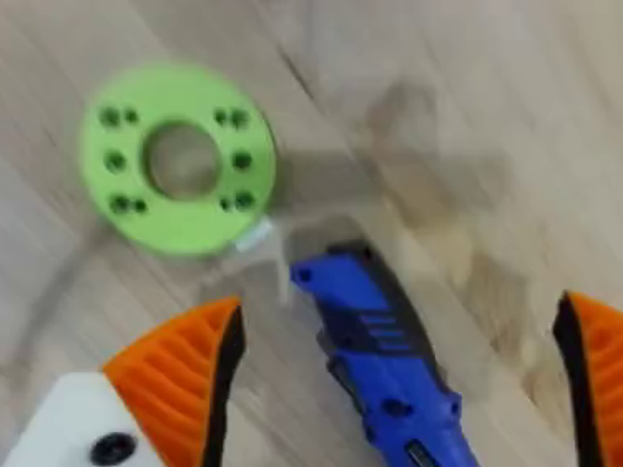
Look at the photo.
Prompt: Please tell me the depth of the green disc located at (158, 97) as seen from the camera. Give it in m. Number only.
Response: 0.279

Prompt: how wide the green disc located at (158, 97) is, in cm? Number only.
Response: 8.7

